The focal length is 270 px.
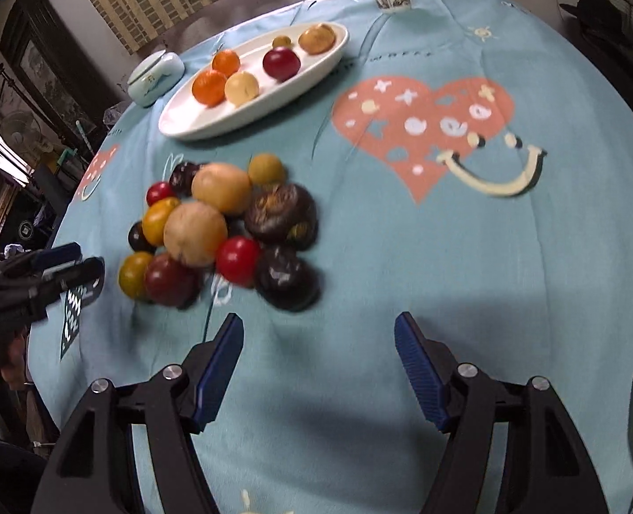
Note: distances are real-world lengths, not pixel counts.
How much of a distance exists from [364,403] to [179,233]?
0.136m

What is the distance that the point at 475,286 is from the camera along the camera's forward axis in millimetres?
122

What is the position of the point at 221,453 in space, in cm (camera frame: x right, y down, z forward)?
(-5.8, 12.0, 12.5)

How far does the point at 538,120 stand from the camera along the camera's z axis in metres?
0.135

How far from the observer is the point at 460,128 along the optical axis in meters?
0.160

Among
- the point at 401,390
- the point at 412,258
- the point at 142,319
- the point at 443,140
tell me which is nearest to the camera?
the point at 401,390

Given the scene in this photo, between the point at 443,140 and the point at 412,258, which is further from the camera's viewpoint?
the point at 443,140

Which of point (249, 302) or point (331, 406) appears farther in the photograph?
point (249, 302)

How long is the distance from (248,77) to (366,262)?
0.223 metres

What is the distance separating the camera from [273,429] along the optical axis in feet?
0.410

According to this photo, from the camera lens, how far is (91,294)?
22.3 cm

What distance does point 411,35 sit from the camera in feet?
0.751

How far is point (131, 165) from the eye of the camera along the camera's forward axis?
12.51 inches

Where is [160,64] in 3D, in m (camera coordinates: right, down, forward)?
(-0.315, -0.380, 0.373)

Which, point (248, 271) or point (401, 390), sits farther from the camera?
point (248, 271)

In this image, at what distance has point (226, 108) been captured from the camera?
0.872 feet

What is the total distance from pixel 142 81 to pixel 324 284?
551 millimetres

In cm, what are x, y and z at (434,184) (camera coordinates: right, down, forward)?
(7.3, -4.4, 15.1)

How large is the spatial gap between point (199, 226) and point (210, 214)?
1.1 cm

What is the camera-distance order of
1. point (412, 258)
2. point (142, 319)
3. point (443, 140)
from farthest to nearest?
point (142, 319), point (443, 140), point (412, 258)

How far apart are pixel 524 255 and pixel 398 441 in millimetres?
116

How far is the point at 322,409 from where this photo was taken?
0.123 metres

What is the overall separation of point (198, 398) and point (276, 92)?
0.215m
